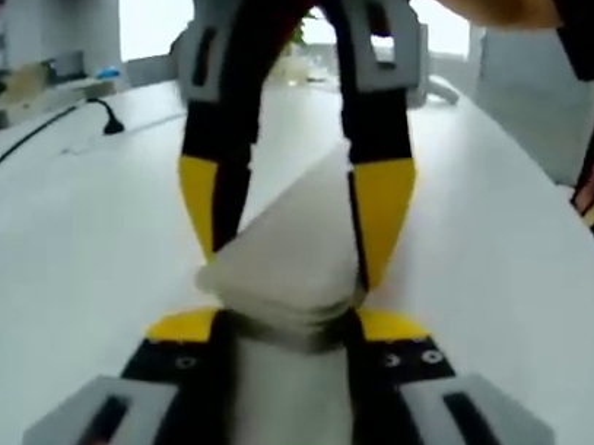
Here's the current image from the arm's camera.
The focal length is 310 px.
the depth at the spot at <313, 251>?
Answer:
11.9 centimetres
I'm wondering how far the spot at <321, 41> is from the spot at <498, 88>.
Answer:
154.2 centimetres
Which is farther out, the spot at <345, 410> or the spot at <526, 232>?
Answer:
The spot at <526, 232>
The spot at <94, 130> — depth?
Answer:
42.0 centimetres
